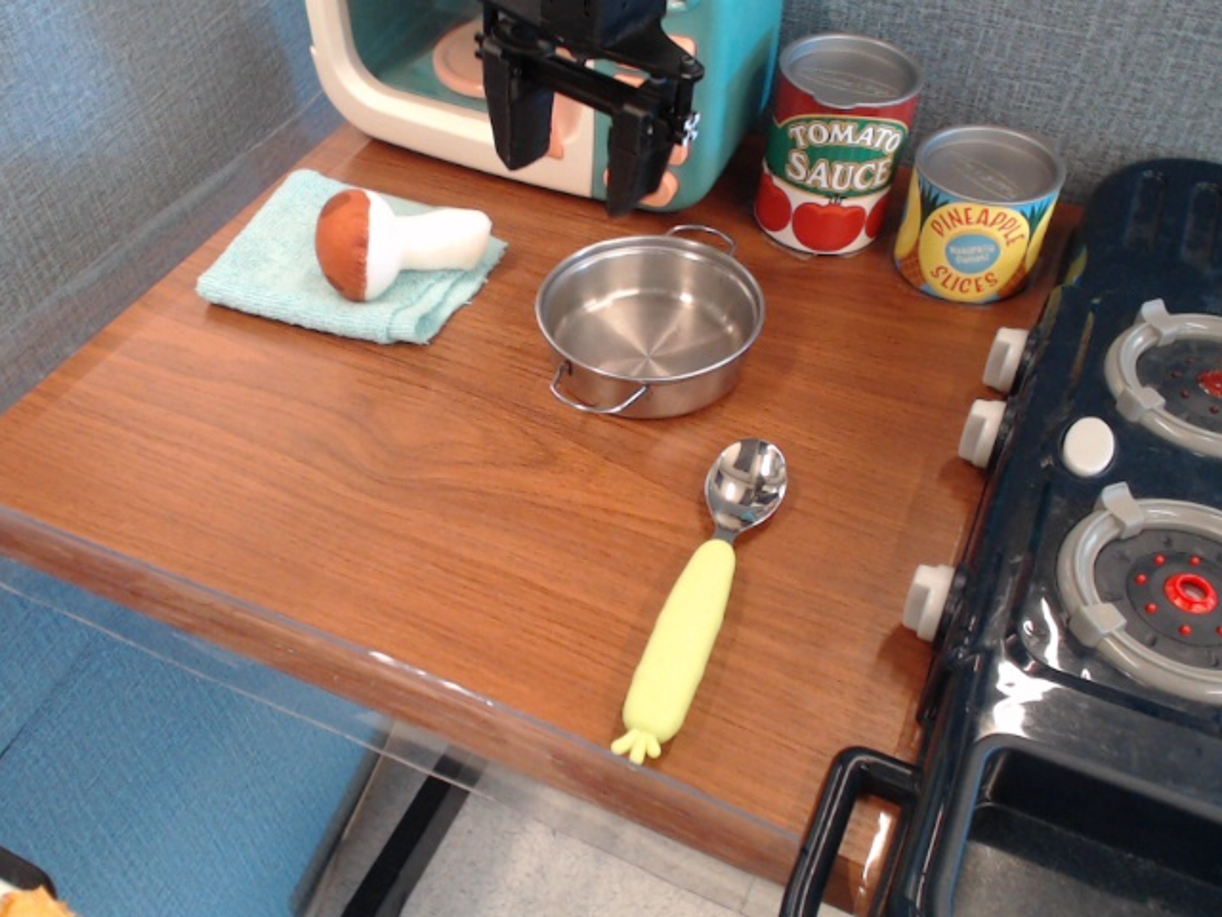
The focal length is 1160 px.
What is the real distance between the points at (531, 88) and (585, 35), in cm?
5.3
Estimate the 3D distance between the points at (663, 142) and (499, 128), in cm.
7.3
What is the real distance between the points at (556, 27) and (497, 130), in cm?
5.9
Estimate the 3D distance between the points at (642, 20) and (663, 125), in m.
0.043
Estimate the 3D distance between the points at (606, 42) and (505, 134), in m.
0.066
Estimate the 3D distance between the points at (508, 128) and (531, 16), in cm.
4.7
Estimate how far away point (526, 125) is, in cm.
47.7
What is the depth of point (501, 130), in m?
0.471
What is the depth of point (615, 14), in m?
0.420
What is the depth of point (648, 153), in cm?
43.6
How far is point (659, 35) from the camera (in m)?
0.433
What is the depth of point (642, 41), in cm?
42.9
